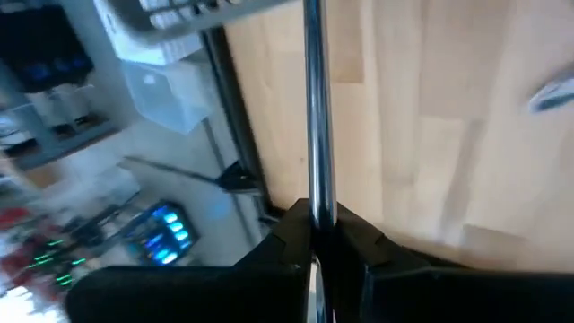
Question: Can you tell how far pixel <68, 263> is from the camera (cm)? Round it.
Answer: Approximately 255 centimeters.

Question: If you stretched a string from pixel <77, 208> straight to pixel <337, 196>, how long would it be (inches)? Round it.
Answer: Around 132 inches, point to point.

